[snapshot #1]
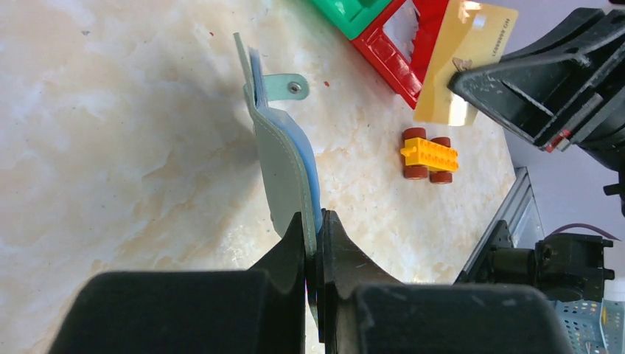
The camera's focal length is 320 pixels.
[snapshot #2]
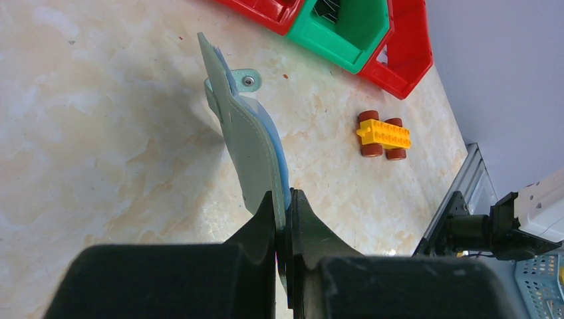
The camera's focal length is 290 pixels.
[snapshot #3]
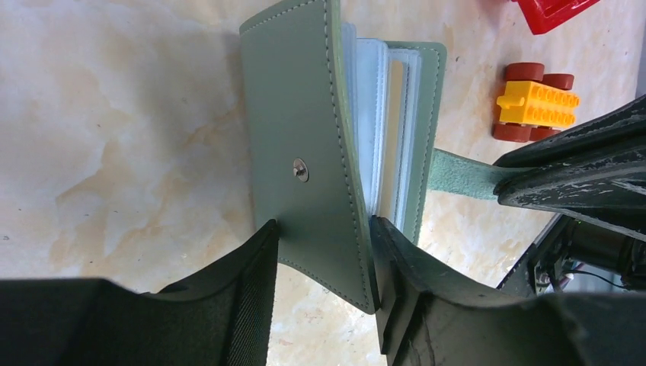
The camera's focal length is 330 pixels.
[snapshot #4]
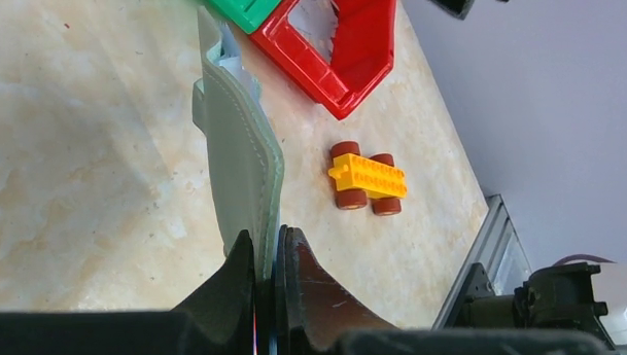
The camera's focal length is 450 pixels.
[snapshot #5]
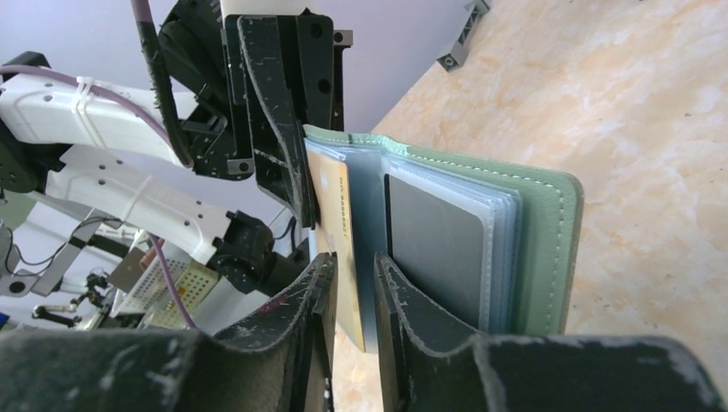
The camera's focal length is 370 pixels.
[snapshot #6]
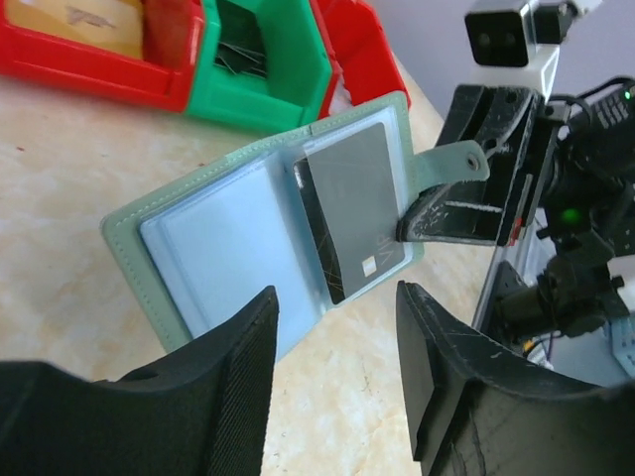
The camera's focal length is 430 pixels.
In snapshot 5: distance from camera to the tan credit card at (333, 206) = 15.7 cm.
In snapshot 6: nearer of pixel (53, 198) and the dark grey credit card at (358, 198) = The dark grey credit card at (358, 198).
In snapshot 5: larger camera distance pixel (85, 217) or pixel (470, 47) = Pixel (85, 217).
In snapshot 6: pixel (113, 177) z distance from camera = 30.2 cm.
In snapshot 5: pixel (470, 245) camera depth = 9.7 cm.
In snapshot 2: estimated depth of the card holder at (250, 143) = 14.4 cm.
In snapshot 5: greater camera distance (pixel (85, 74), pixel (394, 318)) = Pixel (85, 74).
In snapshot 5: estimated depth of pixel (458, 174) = 10.7 cm.
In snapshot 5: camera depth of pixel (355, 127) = 76.4 cm.
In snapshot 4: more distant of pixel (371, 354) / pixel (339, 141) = Pixel (339, 141).
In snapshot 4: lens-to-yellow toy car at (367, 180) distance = 42.2 cm.
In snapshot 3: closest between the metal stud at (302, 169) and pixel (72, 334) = Pixel (72, 334).
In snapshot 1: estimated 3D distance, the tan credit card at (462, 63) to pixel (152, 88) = 21.7 cm.
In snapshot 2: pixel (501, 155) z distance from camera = 70.1 cm.
